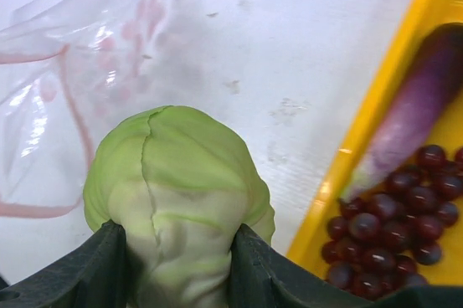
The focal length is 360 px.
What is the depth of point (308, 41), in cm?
36.5
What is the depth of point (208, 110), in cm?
39.9
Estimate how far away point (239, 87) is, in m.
0.39
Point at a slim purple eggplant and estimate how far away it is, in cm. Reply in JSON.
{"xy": [440, 68], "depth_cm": 26.6}
